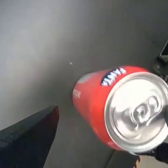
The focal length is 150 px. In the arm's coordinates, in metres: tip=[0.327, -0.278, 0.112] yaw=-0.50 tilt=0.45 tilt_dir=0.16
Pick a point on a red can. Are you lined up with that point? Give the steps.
Red can: at (127, 109)
Going straight down, the gripper lands at: (111, 111)
Offset right in the image ≈ 0.005 m
Offset up in the image ≈ 0.003 m
Image right, in the arm's axes = (cos(yaw), sin(yaw)) = (cos(-0.50), sin(-0.50)) = (0.878, -0.479)
Image up, in the arm's axes = (-sin(yaw), cos(yaw)) = (0.479, 0.878)
Move = offset right × image right + offset up × image up = 0.005 × (0.878, -0.479) + 0.003 × (0.479, 0.878) = (0.006, 0.000) m
Goal = tip + move = (0.327, -0.278) + (0.006, 0.000) = (0.333, -0.278) m
Length of the move = √(0.006² + 0.000²) = 0.006 m
Lined up (within 0.02 m)? 0.006 < 0.02, so yes
